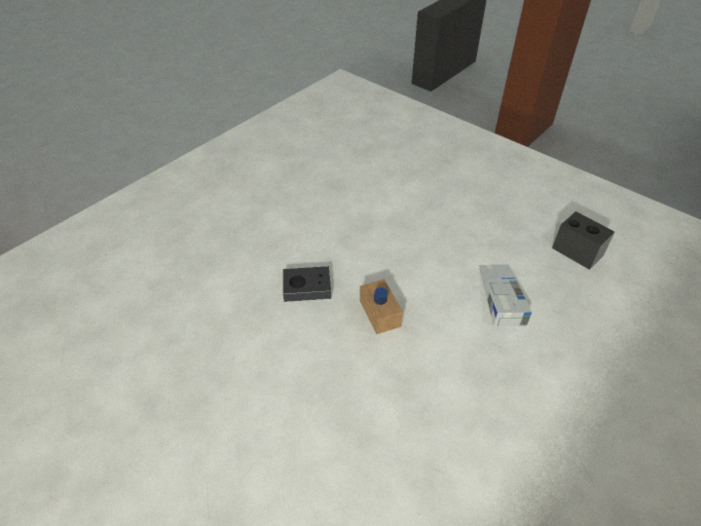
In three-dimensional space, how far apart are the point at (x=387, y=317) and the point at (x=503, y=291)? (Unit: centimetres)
Approx. 19.0 cm.
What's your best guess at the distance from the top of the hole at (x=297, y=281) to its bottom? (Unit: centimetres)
Approx. 1.1 cm.
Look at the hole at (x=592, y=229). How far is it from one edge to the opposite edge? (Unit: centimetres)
Approx. 2.1 cm.
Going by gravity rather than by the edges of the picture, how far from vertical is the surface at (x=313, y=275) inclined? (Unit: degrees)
Approx. 89 deg.
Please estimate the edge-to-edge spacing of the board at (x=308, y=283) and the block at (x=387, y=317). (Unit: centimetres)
Approx. 4.4 cm.
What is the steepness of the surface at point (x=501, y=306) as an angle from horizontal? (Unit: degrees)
Approx. 14 deg.
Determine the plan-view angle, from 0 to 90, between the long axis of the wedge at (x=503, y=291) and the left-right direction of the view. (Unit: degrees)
Approx. 89 deg.
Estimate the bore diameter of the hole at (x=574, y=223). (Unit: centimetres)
Approx. 1.9 cm.
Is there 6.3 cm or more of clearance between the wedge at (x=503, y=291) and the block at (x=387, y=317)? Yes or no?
Yes.
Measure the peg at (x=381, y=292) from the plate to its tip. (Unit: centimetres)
Approx. 1.6 cm.
